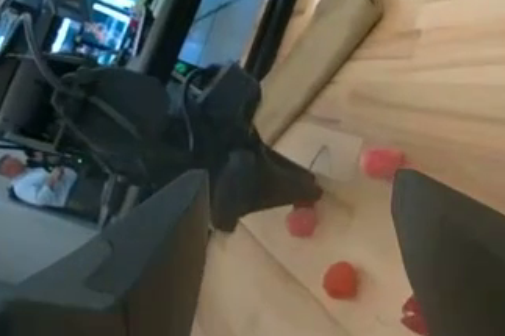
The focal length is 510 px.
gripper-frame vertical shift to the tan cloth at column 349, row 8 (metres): down 0.04
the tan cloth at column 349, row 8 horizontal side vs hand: right
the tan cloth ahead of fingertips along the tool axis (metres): 0.41
